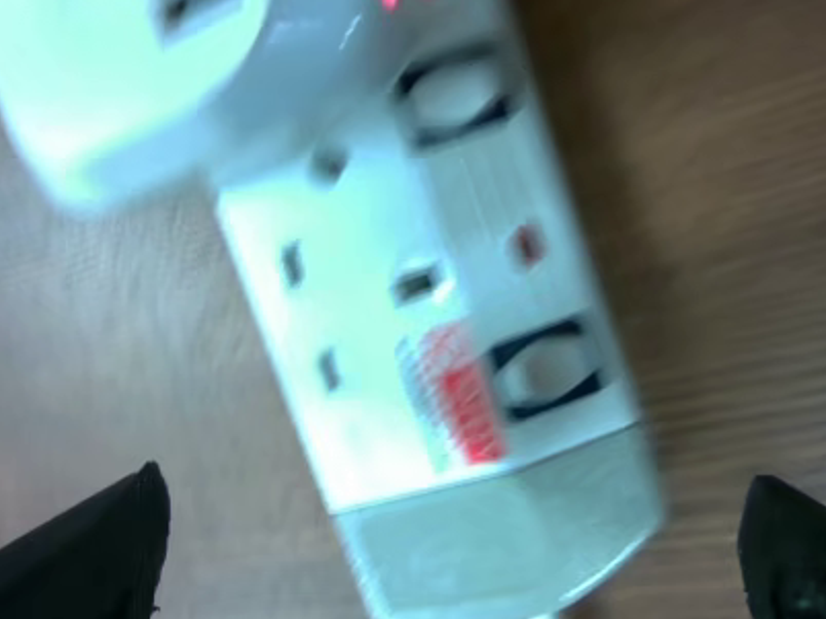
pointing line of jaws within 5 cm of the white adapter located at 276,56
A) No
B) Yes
A
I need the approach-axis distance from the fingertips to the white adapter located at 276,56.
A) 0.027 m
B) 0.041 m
A
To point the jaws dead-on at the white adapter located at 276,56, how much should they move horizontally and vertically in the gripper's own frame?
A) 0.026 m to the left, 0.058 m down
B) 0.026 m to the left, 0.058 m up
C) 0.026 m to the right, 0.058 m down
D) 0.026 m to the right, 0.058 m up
B
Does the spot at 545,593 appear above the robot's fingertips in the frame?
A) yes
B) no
B
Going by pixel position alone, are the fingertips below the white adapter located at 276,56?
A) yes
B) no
A
